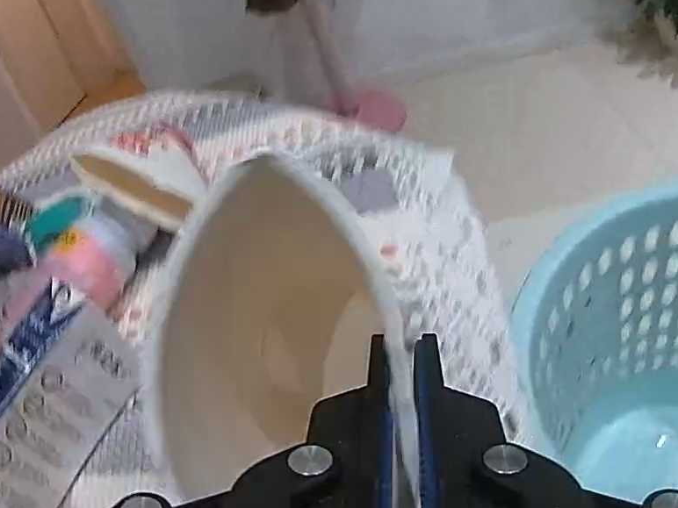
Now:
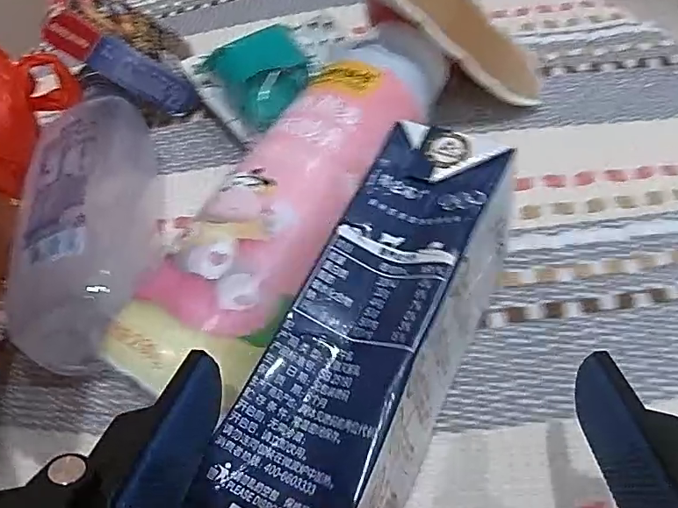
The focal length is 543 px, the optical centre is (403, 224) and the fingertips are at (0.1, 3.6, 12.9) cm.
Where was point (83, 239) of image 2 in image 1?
out of view
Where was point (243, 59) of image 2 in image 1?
[40, 227]
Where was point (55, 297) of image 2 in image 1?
out of view
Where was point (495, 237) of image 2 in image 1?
[91, 351]
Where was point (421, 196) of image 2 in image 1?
[45, 331]
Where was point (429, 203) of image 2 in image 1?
[46, 335]
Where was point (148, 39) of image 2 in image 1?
[2, 209]
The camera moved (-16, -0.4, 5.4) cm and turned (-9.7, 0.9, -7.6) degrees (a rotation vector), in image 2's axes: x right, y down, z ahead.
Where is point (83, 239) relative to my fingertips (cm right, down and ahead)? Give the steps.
Same point in image 1: out of view, so can't triangulate
Depth by eye ≈ 15.7 cm
Right of the camera ≈ -10.6 cm
Down from the camera ≈ 0.5 cm
From the fingertips = (right, down, depth) - fingertips = (-10.6, 0.5, 15.7) - (0.1, 3.6, 12.9) = (-10.7, -3.1, 2.8) cm
Between the fingers? no
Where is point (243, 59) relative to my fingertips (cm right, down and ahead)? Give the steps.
Same point in image 1: (40, 227)
Lens distortion: too large to triangulate
Depth by eye ≈ 22.6 cm
Right of the camera ≈ -7.1 cm
Down from the camera ≈ -7.3 cm
From the fingertips = (right, down, depth) - fingertips = (-7.1, -7.3, 22.6) - (0.1, 3.6, 12.9) = (-7.2, -10.9, 9.7) cm
Between the fingers? no
